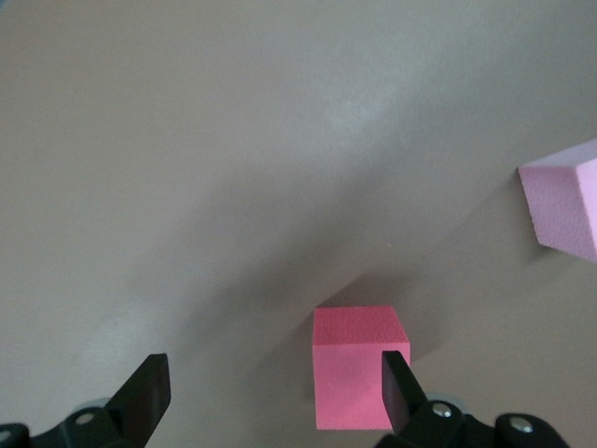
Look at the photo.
1. Which side of the pink block at column 563, row 207, left or right as the camera sees it, would you poke so that it slides closer to the red block at column 359, row 364? Return JSON.
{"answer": "right"}
2. Where should a robot be, right or left of the pink block at column 563, row 207, to push it away from the side edge of the picture it's nearest? Return JSON.
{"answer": "right"}
